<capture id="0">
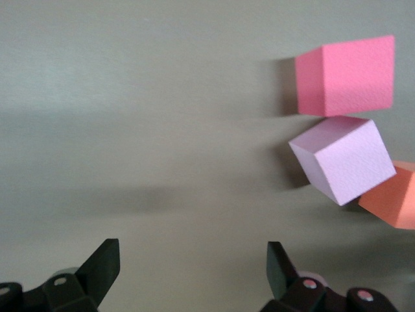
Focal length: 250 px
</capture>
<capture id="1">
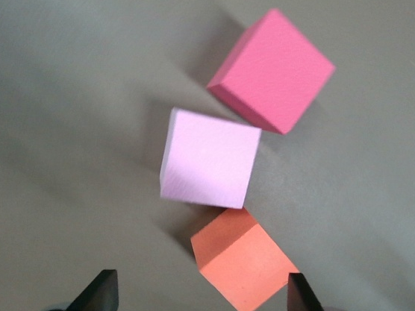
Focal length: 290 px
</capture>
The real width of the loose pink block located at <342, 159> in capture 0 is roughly 8.3 centimeters.
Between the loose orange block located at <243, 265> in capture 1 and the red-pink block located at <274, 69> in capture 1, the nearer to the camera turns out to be the red-pink block.
